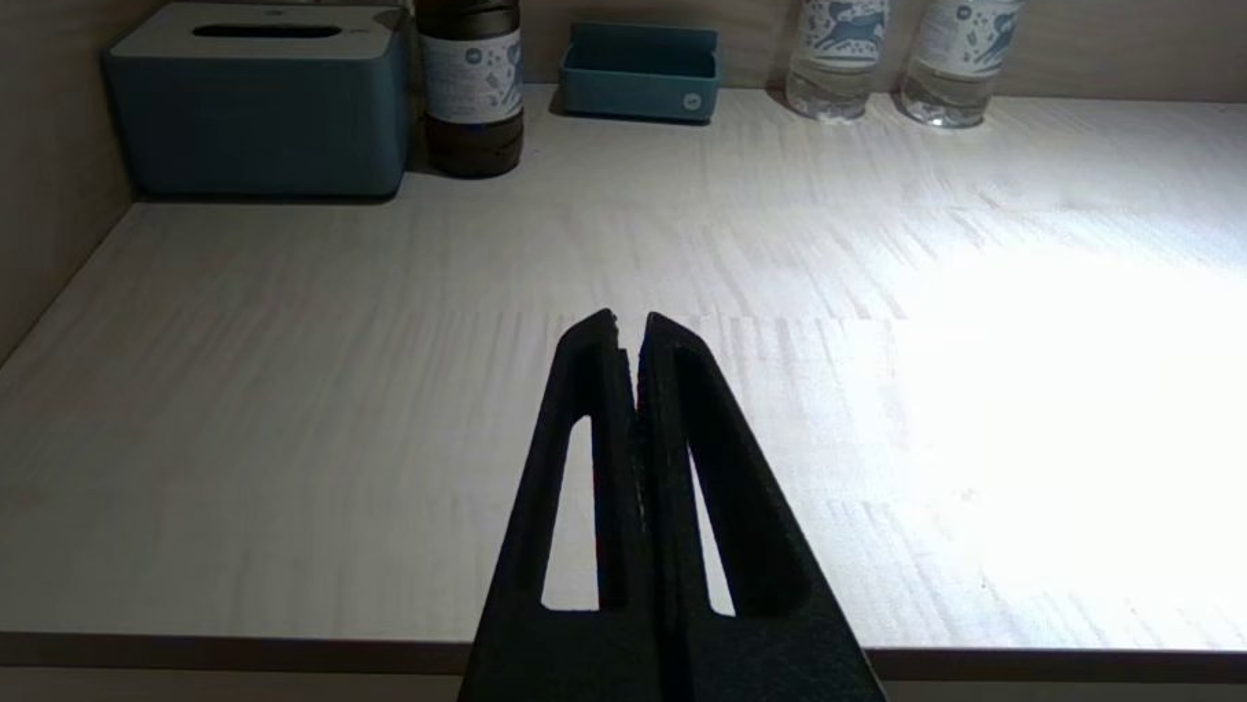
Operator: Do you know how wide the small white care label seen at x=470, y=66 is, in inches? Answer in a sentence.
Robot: Width-wise, the small white care label seen at x=470, y=66 comes in at 2.3 in.
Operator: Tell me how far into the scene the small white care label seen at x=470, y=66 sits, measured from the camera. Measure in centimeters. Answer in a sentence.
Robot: The distance between the lens and the small white care label seen at x=470, y=66 is 53.8 cm.
